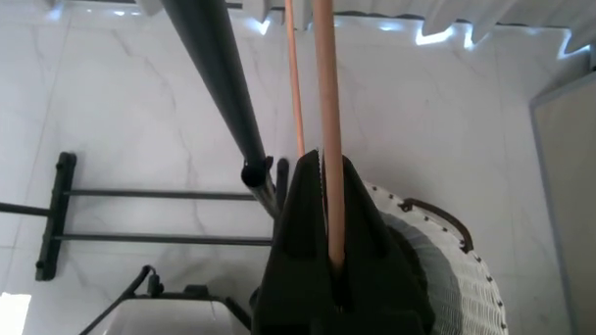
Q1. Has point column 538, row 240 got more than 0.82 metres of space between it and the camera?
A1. yes

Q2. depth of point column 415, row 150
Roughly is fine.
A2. It's roughly 1.09 metres from the lens.

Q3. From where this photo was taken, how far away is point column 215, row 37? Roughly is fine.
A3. Approximately 0.14 metres.

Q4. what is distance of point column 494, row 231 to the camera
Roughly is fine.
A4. Approximately 1.05 metres.

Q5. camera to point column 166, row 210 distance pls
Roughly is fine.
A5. Point column 166, row 210 sits about 1.02 metres away.

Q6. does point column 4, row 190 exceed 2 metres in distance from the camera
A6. no

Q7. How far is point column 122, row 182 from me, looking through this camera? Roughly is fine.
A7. Approximately 1.04 metres.

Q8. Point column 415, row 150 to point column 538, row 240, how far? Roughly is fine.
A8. 0.50 metres or so.

